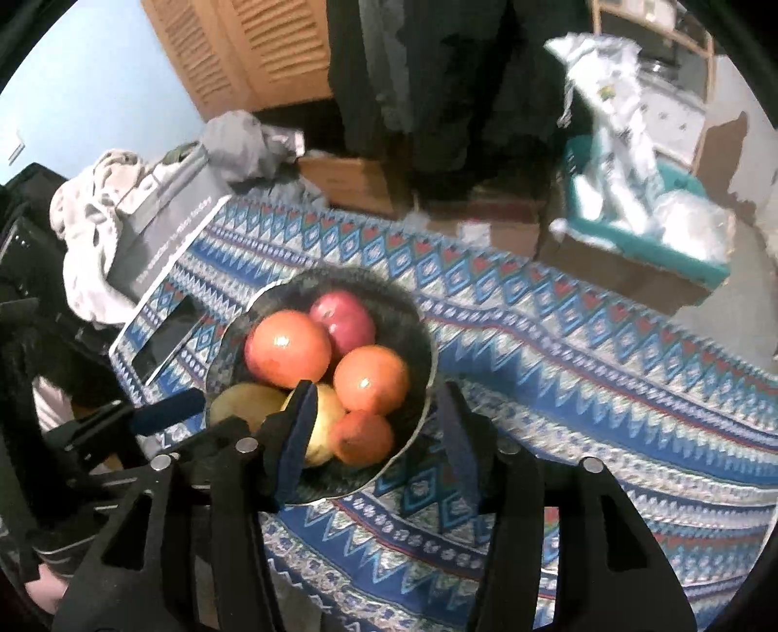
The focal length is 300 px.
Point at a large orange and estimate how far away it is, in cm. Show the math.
Position in the image: (371, 380)
Edges: (334, 373), (409, 384)
Size in pixels = √((409 - 334)² + (384 - 373)²) = 76 px
Real size ≈ 6.3 cm
Depth = focal length · real size / size in pixels = 300 · 6.3 / 76 = 24.9 cm
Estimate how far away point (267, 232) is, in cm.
44.7
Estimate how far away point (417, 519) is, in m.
0.193
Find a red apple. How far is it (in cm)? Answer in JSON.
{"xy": [339, 310], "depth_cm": 27.6}
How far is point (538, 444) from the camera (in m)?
0.212
